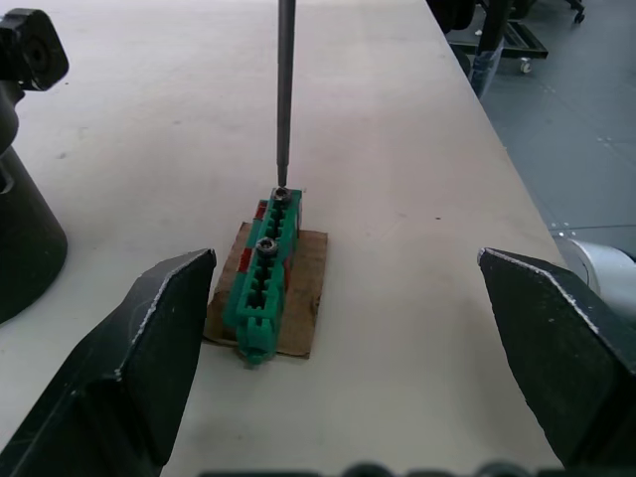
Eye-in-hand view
<question>I'm trying to figure out if pixel (x=565, y=355) or pixel (x=105, y=248) is closer to the camera. Which?</question>
<answer>Pixel (x=565, y=355).</answer>
<question>Next: pixel (x=209, y=457) or pixel (x=508, y=243), which is closer to the camera?</question>
<answer>Pixel (x=209, y=457).</answer>
<question>does the camera sit more than 0.05 m from pixel (x=495, y=292)</question>
<answer>Yes.</answer>
<question>Which of pixel (x=68, y=131) and pixel (x=573, y=359) is at the greater distance from the camera?</question>
<answer>Pixel (x=68, y=131).</answer>
<question>How long would a straight line from pixel (x=105, y=248) to pixel (x=495, y=292) be (metres)?</question>
<answer>0.109 m.</answer>
